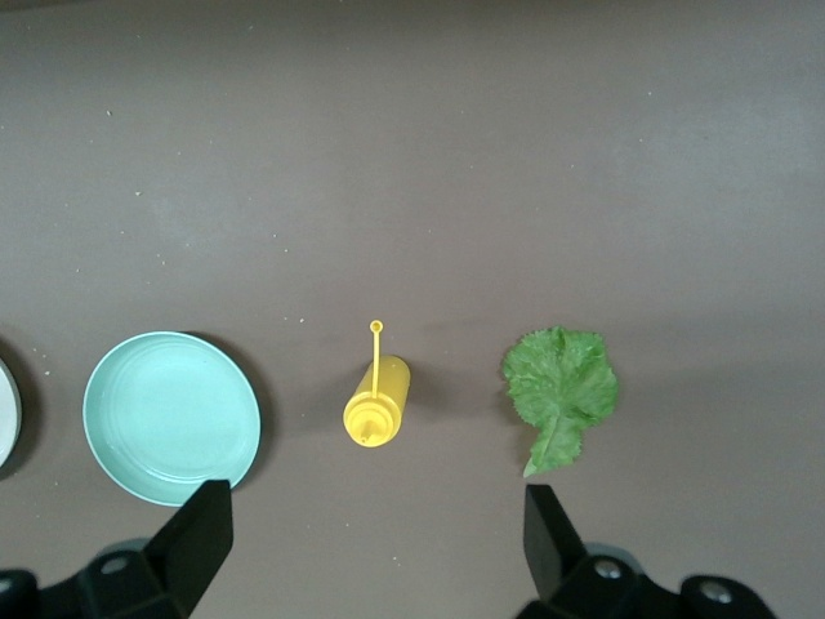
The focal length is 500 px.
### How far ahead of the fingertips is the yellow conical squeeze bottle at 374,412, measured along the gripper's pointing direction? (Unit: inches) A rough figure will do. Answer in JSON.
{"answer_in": 9}

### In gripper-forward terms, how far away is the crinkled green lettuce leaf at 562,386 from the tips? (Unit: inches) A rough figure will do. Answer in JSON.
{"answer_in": 14}

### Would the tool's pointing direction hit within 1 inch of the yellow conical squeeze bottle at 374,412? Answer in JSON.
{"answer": false}

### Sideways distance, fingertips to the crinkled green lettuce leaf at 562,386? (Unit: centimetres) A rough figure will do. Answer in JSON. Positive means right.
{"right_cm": 17}

